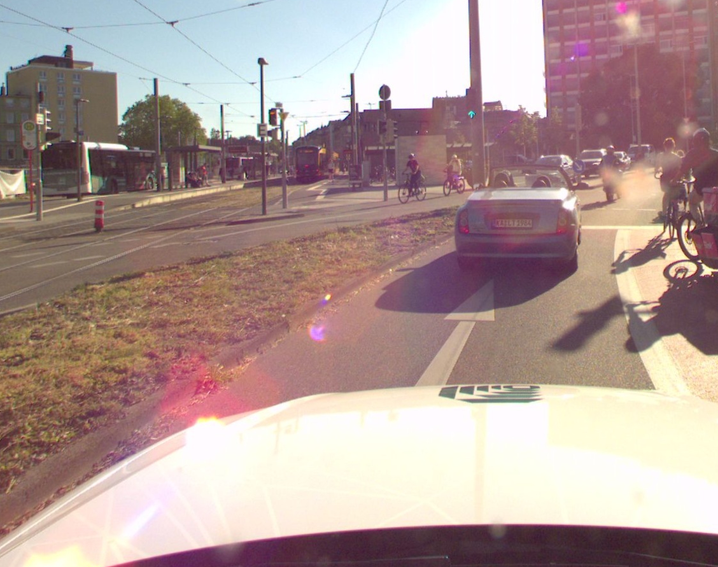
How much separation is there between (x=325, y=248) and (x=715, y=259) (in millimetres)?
5635

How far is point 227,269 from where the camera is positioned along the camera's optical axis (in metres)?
8.57

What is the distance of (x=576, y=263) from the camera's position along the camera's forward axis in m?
7.87

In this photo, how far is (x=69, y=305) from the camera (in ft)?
23.9

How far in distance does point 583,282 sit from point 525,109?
1855 inches

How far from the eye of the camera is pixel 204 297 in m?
6.96

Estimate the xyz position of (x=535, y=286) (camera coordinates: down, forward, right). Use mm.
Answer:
(56, 7199, 2104)

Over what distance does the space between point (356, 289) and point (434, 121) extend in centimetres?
6603

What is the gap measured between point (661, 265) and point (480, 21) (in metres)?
9.95

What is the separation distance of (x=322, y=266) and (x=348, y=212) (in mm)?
11621

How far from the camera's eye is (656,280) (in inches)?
274

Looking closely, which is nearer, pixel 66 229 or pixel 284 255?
pixel 284 255

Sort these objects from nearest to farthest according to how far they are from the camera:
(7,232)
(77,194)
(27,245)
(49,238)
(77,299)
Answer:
(77,299), (27,245), (49,238), (7,232), (77,194)

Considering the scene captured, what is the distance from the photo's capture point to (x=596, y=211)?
15206 mm

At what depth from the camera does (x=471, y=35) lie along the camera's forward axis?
15099 millimetres

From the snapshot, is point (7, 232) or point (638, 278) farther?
point (7, 232)

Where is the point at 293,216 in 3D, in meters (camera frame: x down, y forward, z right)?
(-2.03, 19.25, -1.83)

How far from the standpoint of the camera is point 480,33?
15.2 m

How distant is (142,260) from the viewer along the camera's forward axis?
11375mm

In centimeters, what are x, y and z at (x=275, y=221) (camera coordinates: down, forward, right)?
(-175, 1779, -213)

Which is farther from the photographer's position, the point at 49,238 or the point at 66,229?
the point at 66,229

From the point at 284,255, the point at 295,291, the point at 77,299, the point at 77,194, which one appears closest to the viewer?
the point at 295,291

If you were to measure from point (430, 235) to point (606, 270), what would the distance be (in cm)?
384
